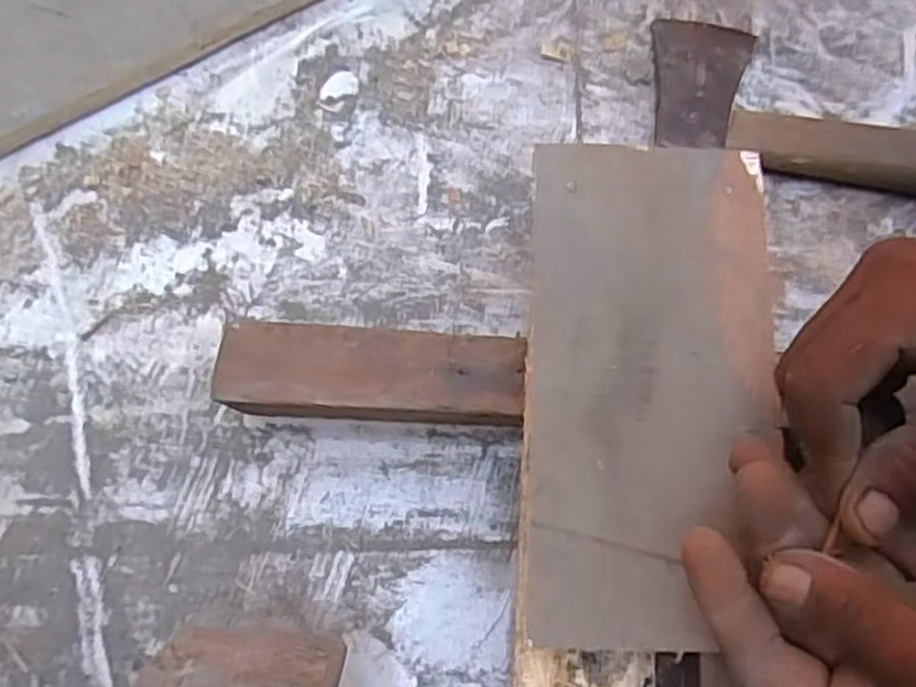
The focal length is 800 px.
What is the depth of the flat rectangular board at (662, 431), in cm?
32.3
